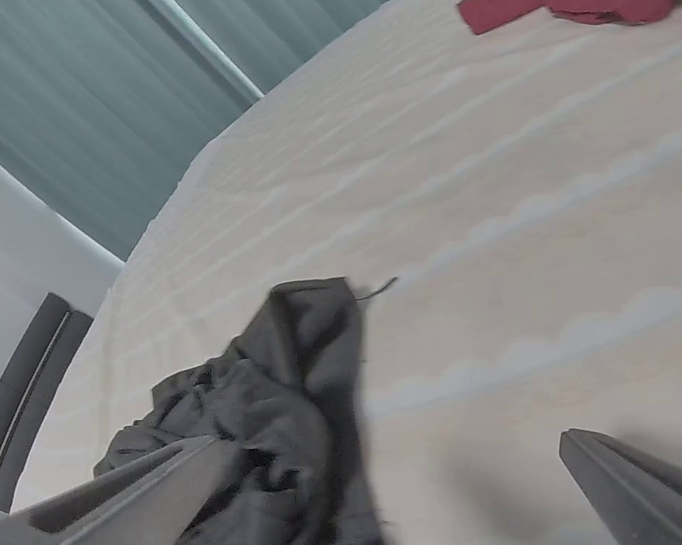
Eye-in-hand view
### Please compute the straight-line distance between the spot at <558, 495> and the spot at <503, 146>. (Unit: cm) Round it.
21 cm

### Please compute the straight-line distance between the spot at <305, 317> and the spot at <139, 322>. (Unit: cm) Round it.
47 cm

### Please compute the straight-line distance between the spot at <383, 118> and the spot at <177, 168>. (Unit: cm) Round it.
181 cm

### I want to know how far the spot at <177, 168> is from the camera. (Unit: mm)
1913 mm

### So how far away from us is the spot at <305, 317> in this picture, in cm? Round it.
23 cm

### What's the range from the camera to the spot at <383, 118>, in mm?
402 mm

